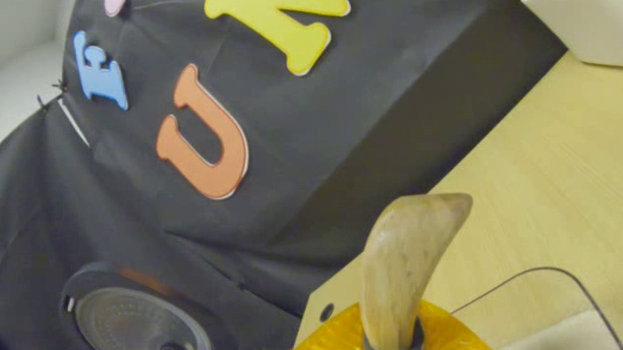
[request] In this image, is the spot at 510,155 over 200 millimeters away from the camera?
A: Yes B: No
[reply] A
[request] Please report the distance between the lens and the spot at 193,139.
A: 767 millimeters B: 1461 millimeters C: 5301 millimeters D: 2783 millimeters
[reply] A
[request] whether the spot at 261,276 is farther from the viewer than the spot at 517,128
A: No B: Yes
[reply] B
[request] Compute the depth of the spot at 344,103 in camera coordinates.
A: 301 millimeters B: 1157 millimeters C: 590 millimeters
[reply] C
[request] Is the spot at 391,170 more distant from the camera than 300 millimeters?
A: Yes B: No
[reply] A
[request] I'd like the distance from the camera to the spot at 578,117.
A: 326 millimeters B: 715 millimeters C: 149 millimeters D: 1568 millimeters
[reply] A
